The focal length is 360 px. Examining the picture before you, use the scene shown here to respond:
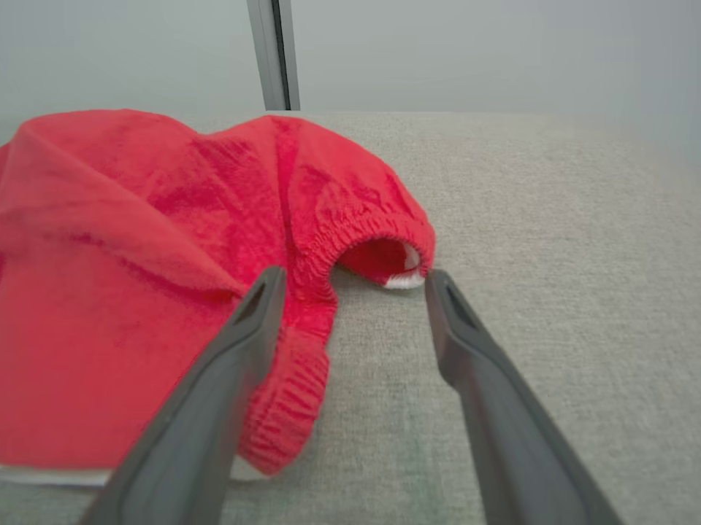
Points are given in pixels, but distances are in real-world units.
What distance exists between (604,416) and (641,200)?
17.3 cm

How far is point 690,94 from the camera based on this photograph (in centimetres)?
56.7

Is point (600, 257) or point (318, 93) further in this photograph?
point (318, 93)

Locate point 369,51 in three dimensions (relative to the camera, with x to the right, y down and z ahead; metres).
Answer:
(0.030, -0.343, 0.568)

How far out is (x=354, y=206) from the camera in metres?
0.156

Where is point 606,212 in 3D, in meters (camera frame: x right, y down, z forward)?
(0.161, -0.032, 0.217)

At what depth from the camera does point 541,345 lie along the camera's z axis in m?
0.150

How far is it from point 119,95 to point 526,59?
2.272 feet

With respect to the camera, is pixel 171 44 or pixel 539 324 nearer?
pixel 539 324

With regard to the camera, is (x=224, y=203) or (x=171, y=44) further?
(x=171, y=44)

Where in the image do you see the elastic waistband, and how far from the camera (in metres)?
[361, 233], 0.148 metres

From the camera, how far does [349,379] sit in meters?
0.140

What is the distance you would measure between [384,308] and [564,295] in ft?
0.290

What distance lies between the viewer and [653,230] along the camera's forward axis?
0.206 m

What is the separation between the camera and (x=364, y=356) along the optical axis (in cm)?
14.6

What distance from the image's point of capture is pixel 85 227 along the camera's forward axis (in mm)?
128

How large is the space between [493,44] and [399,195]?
537mm

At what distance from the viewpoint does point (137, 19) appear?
54.0 cm
